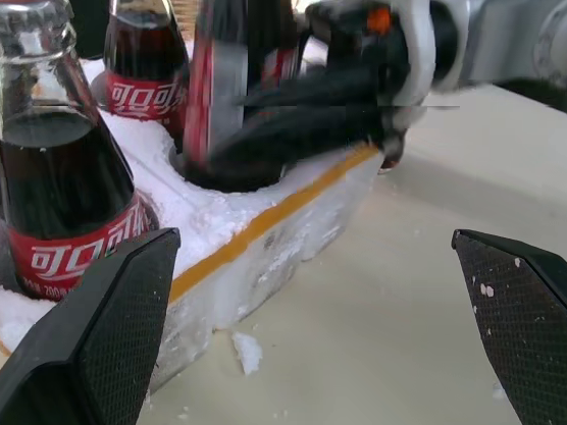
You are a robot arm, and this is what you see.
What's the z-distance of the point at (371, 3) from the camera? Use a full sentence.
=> The point at (371, 3) sits 0.179m from the camera.
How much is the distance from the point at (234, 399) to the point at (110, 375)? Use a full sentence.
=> From the point at (234, 399) to the point at (110, 375) it is 0.167m.
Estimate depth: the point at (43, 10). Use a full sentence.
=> Seen from the camera, the point at (43, 10) lies at a depth of 0.110m.
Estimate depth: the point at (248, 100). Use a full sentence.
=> Along the camera's viewing axis, the point at (248, 100) is 0.165m out.
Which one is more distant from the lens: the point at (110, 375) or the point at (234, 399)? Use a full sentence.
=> Looking at the point at (110, 375) and the point at (234, 399), the one further back is the point at (234, 399).
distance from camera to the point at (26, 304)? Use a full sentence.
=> By my estimate, the point at (26, 304) is 0.139m from the camera.
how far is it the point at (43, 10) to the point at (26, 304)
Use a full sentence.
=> The direct distance between the point at (43, 10) and the point at (26, 304) works out to 0.096m.
